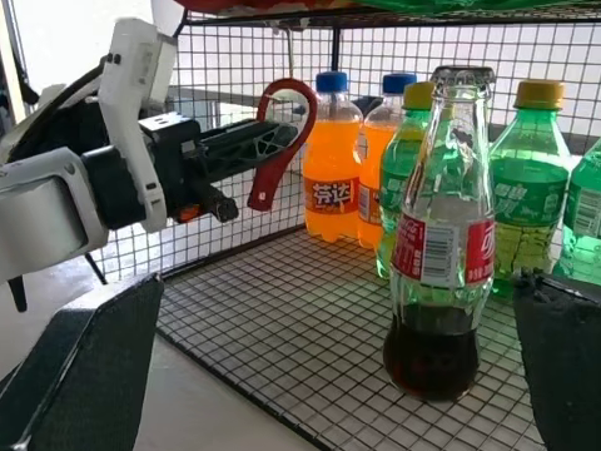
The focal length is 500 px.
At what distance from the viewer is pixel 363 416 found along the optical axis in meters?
0.27

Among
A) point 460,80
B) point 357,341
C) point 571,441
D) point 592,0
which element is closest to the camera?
point 571,441

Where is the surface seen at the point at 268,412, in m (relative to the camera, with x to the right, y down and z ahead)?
(-0.018, 0.104, 0.270)

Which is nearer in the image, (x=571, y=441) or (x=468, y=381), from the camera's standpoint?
(x=571, y=441)

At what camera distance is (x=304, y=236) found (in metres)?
0.49

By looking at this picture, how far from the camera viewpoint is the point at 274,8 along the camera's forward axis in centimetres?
32.9

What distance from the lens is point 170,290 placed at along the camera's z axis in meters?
0.39

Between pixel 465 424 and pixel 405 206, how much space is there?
0.402 feet

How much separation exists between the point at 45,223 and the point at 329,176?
0.926 ft

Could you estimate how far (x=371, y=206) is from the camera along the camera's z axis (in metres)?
0.45

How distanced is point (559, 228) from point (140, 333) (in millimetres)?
379

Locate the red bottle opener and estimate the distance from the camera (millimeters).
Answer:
(264, 183), 363 millimeters

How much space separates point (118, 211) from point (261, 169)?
0.386 ft

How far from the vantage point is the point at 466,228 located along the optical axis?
26.5 centimetres

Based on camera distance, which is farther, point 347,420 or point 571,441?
point 347,420

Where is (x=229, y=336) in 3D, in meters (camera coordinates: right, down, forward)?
(-0.048, 0.076, 0.333)

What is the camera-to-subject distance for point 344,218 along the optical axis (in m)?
0.48

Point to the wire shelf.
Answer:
(306, 317)

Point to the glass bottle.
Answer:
(440,236)

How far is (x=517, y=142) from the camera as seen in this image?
350 mm
